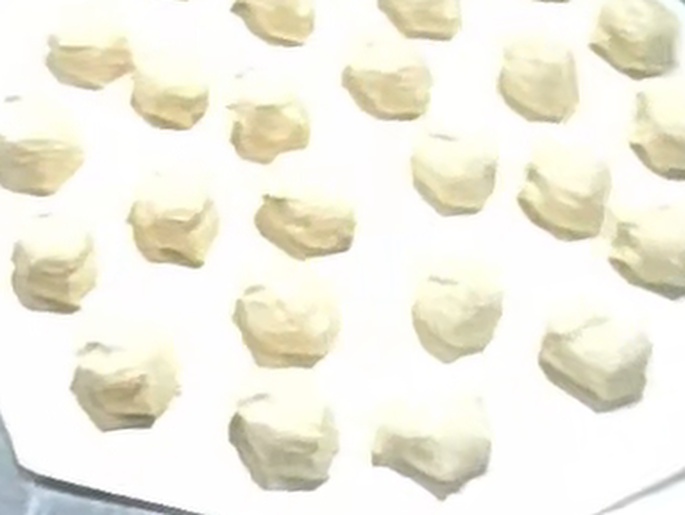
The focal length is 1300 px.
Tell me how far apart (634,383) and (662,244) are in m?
0.067

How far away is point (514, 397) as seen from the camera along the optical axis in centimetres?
57.8

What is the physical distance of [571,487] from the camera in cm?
55.9

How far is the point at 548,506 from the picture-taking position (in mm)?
555

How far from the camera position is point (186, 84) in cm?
64.0

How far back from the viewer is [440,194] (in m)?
0.616

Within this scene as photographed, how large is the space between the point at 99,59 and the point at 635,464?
0.326 meters

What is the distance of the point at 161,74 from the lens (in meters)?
0.640

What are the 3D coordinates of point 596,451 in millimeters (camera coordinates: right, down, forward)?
(110, 84, 567)

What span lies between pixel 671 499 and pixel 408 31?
27.4cm

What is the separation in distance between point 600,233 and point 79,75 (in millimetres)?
273

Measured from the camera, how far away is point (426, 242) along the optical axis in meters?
0.640

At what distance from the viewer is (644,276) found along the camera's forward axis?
59.5 centimetres

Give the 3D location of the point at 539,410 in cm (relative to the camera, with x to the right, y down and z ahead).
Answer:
(8.6, 6.7, 57.4)

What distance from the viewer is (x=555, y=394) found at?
1.899ft

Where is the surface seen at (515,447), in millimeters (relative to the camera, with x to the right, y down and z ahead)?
(75, 82, 567)
